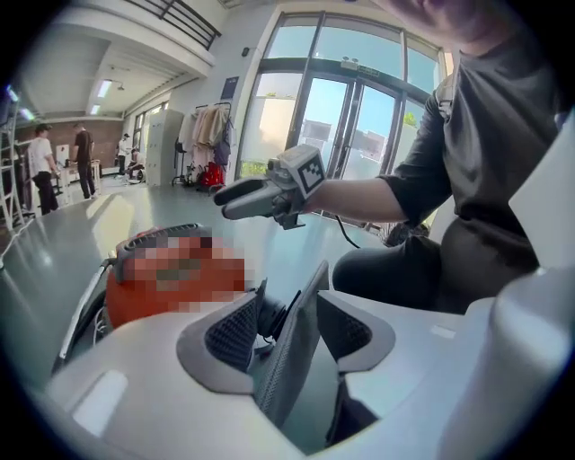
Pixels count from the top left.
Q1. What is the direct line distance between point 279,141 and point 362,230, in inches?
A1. Best guess: 79.5 inches.

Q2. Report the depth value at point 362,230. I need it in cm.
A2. Maybe 204.5 centimeters.

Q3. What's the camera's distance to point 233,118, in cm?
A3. Maybe 176.9 centimeters.

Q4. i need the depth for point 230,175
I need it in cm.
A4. 227.9 centimeters, roughly.

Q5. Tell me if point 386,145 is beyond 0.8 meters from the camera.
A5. yep

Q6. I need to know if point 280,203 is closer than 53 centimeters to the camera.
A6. yep

